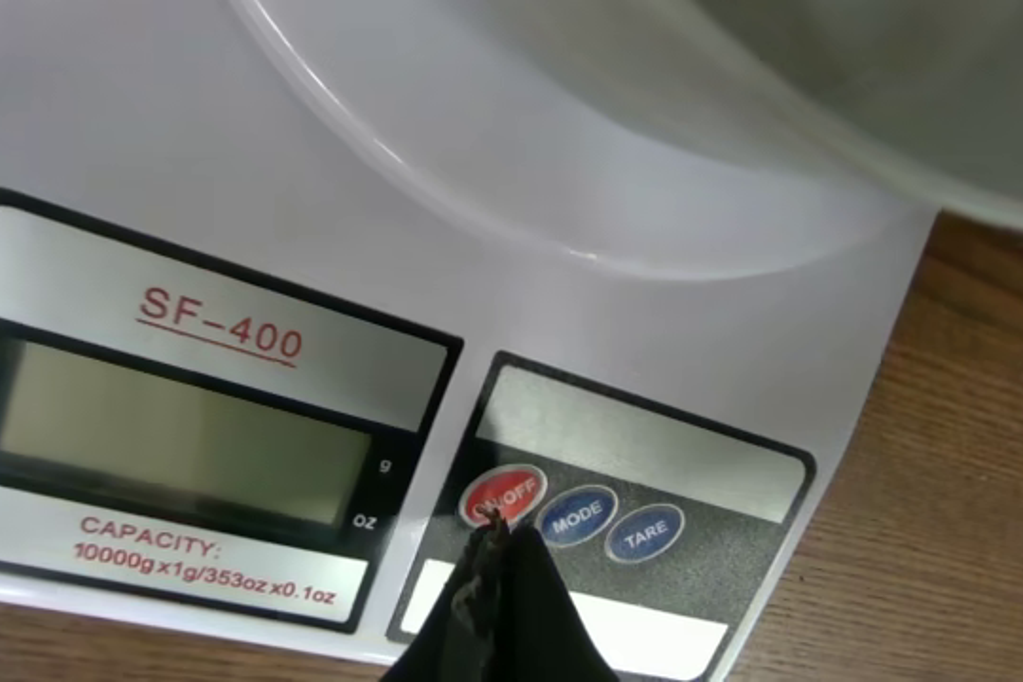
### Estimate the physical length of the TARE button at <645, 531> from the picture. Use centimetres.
Roughly 1.5 cm.

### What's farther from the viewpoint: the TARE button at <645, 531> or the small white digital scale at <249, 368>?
The TARE button.

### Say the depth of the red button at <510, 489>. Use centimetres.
Roughly 10.6 cm.

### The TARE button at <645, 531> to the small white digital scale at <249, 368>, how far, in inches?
Roughly 2.9 in.

